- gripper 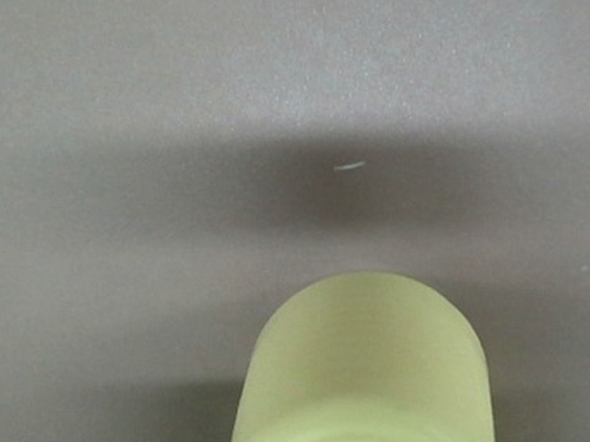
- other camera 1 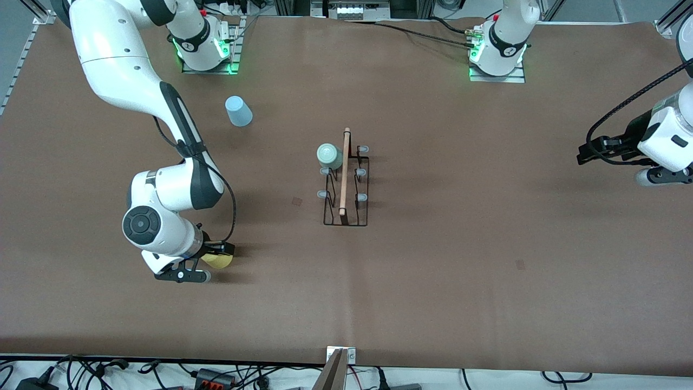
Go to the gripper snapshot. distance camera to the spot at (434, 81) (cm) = 19.6
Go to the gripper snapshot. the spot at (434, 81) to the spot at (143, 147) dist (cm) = 9.0
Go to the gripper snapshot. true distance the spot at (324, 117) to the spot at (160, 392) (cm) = 10.1
